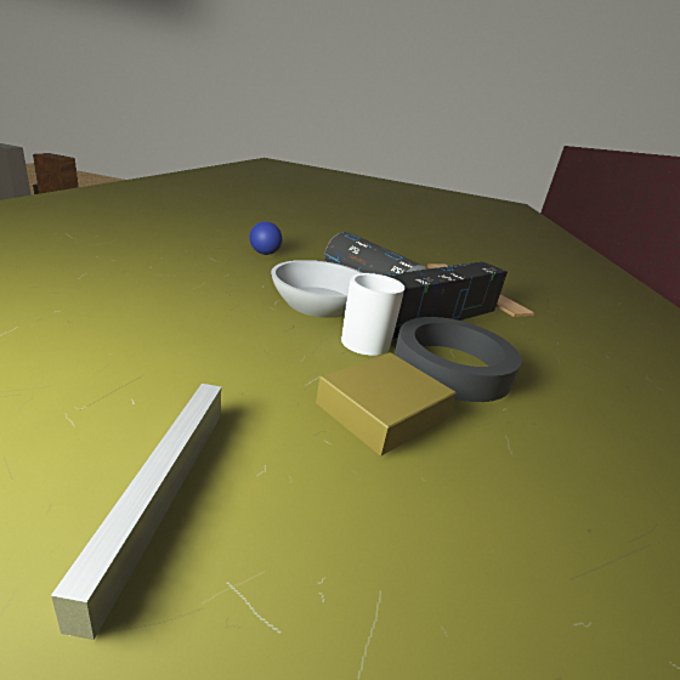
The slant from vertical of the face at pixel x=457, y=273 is 88 degrees.
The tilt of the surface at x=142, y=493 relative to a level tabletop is 0 degrees.
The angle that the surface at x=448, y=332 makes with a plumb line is 0 degrees.
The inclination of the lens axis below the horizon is 27 degrees.
